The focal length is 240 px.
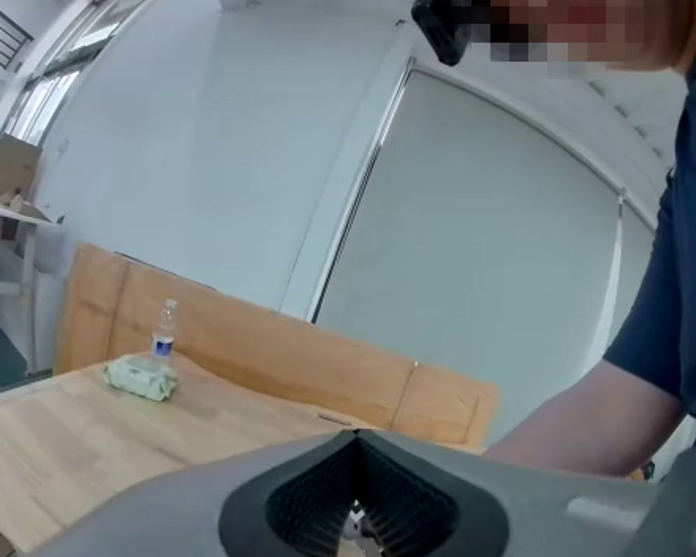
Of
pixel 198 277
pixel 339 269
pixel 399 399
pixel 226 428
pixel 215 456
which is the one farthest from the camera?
pixel 339 269

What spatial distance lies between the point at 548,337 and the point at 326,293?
125.4 cm

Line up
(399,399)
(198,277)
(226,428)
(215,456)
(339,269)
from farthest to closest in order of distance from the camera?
1. (339,269)
2. (198,277)
3. (399,399)
4. (226,428)
5. (215,456)

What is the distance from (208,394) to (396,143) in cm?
134.4

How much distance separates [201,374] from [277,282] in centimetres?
42.4

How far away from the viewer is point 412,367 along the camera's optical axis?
81.5 centimetres

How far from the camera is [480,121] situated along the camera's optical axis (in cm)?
118.1

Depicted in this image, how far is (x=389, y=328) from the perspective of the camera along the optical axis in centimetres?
106.0

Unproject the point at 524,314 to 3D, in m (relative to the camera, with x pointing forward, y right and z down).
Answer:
(1.077, 0.941, 0.165)

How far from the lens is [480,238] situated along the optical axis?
1109 millimetres

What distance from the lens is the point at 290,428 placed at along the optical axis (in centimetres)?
58.5

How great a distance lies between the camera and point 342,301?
1.07m

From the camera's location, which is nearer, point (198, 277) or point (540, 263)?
point (198, 277)

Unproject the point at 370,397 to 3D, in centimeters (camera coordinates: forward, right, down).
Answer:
(79.6, 8.1, 43.6)

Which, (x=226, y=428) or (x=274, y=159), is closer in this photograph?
(x=226, y=428)

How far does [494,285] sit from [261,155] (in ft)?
4.04

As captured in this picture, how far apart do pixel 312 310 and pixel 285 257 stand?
28.7cm

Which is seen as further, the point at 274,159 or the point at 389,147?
the point at 389,147

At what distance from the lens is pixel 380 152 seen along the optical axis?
3.764 feet

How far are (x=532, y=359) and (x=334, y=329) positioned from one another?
1102mm

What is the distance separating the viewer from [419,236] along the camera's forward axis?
3.622 ft

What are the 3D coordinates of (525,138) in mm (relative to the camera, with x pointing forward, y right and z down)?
(1180, 1066, -909)

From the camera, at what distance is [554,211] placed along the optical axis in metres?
1.14
